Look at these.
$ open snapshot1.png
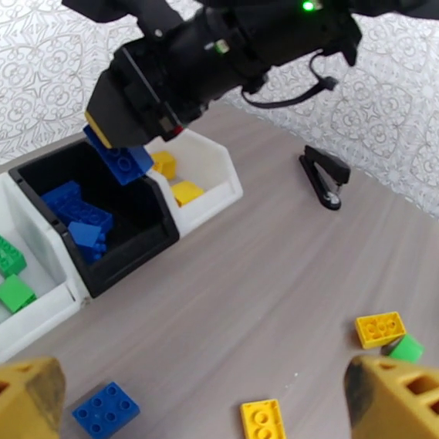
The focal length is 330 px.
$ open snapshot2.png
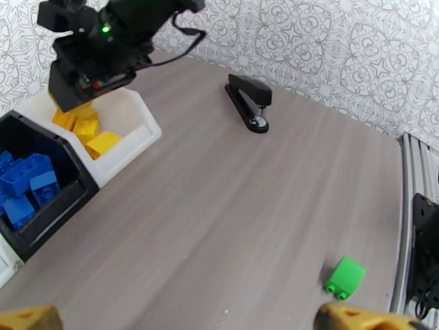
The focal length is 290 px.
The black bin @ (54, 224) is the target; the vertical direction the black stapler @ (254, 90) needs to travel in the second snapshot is down.
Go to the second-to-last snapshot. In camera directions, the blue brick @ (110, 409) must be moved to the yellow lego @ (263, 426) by 4.9 inches to the right, 1.0 inches down and 0.4 inches forward.
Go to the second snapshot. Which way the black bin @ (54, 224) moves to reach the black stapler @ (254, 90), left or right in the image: right.
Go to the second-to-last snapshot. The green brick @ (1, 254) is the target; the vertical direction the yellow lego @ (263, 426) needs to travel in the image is up.
